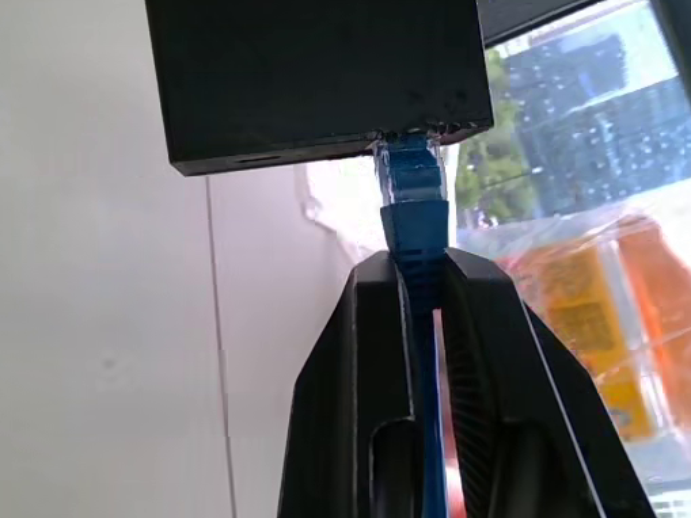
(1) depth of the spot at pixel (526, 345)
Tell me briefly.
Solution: Roughly 67mm.
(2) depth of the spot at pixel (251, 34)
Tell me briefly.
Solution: Roughly 93mm.
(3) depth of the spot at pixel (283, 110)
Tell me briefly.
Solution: Roughly 94mm.
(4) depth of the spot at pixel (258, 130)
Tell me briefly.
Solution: Roughly 94mm.
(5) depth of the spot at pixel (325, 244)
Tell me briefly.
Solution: Roughly 388mm.
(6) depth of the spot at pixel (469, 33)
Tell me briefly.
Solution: Roughly 92mm.
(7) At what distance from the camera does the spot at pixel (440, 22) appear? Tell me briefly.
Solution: 92mm or so.
